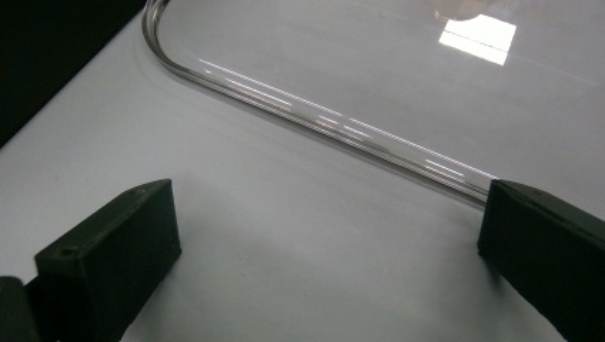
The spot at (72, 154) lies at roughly 0.154 meters from the camera.
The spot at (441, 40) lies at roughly 0.178 meters from the camera.
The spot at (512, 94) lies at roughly 0.162 meters from the camera.
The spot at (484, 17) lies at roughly 0.185 meters from the camera.
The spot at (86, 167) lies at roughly 0.151 meters from the camera.
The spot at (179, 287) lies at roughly 0.128 meters from the camera.
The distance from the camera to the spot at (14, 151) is 0.156 meters.
